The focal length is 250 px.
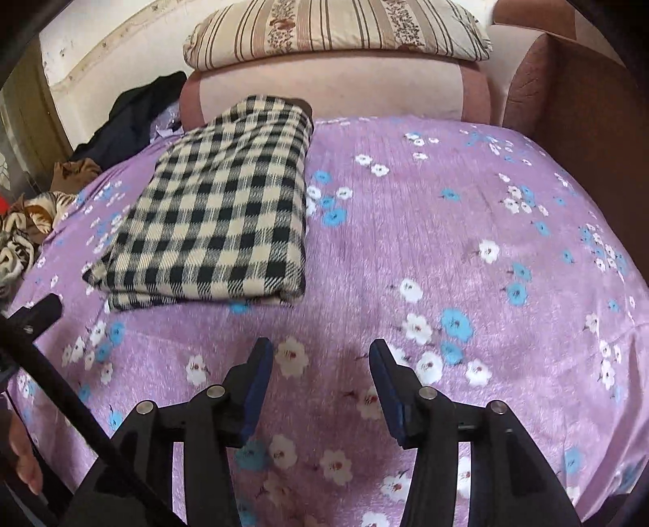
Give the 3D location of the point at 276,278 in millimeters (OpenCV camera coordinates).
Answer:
(-28, 0, 157)

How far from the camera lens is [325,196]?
10.53 inches

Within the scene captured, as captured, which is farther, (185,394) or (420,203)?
(420,203)

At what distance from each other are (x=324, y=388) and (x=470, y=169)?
1.088 ft

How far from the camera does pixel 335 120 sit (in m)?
0.437

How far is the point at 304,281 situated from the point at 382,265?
6.8 centimetres

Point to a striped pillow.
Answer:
(336, 28)

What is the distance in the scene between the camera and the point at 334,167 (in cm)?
30.6

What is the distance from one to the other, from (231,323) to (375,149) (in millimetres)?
307

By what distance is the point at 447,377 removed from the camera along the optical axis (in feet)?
0.443

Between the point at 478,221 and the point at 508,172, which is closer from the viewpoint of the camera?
the point at 478,221

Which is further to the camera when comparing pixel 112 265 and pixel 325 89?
pixel 325 89

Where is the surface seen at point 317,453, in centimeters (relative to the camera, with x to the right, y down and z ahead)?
(-0.2, 9.9, 11.6)

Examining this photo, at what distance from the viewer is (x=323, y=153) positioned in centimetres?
33.5

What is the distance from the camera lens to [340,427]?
4.96 inches

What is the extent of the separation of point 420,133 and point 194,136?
0.363 metres

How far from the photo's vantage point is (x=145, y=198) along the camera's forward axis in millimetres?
214

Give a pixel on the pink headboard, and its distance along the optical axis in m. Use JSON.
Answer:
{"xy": [332, 88], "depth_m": 0.436}

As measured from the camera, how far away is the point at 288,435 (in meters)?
0.124
